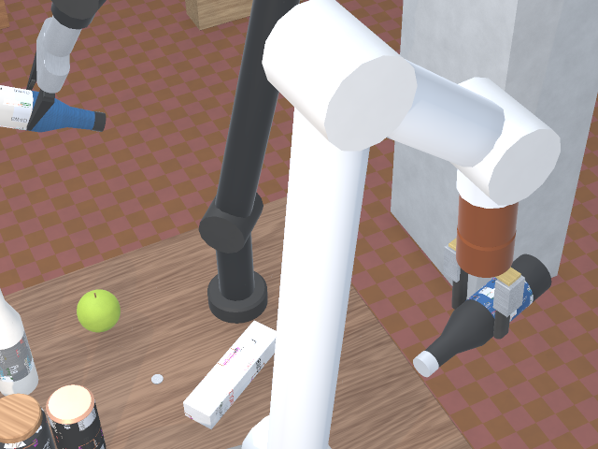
(1) The can at 75,418 — depth (metres)?
Solution: 1.45 m
(2) How far off is the bottle at 480,316 from the box at 231,375 (metres)?
Solution: 0.40 m
(3) Find the depth of the box at 231,375. (Unit: metres)
Solution: 1.61 m
(4) I need to know: is the spot at 481,149 nearer the camera than the bottle at 480,316 is?
Solution: Yes
(5) The spot at 167,369 is how far from the can at 75,418 (metres)?
Solution: 0.24 m
